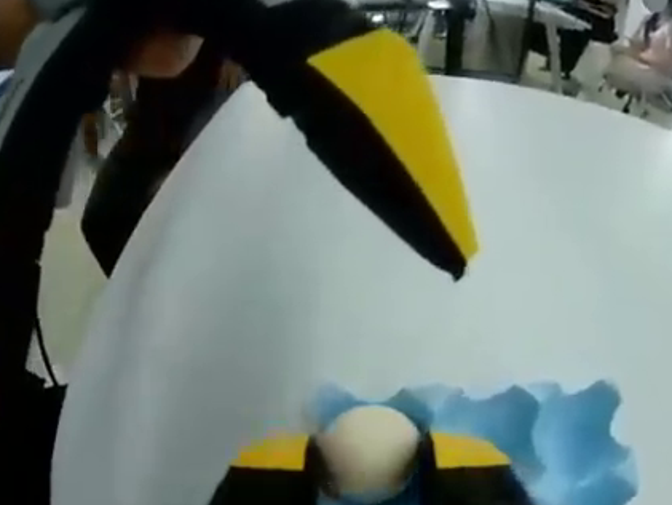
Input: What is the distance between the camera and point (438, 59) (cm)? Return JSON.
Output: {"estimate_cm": 174.5}
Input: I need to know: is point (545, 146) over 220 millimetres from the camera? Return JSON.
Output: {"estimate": true}
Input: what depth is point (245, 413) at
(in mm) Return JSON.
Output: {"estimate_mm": 158}
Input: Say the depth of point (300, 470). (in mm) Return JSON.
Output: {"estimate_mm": 73}
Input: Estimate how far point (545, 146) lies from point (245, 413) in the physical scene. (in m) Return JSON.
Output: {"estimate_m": 0.350}
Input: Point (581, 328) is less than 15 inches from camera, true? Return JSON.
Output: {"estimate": true}
